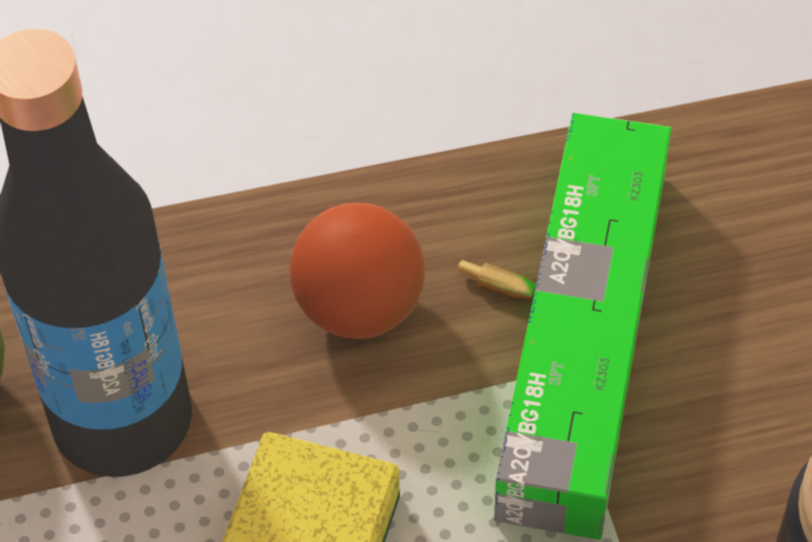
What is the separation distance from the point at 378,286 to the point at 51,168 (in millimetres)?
188

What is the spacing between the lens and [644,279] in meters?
0.867

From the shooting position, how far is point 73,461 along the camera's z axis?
0.861m

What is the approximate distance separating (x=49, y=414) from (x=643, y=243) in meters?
0.258

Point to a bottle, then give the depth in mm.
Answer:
(85, 272), 741 mm

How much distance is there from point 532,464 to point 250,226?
0.191m

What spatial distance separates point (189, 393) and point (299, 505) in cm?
7.9

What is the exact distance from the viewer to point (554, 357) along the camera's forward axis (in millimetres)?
846

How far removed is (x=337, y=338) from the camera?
0.897m

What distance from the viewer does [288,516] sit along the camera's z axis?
0.820 m

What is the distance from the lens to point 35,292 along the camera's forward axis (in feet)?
2.456

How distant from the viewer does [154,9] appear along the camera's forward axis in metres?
2.081

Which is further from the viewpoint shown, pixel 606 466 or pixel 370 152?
pixel 370 152

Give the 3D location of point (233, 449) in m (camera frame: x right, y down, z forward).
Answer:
(-0.072, 0.075, 0.866)

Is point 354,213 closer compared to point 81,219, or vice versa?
point 81,219

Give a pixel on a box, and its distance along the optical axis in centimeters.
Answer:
(583, 329), 85.3 centimeters

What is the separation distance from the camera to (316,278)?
33.79 inches

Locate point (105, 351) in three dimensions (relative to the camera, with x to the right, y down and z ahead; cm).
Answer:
(-11.3, 3.0, 78.1)
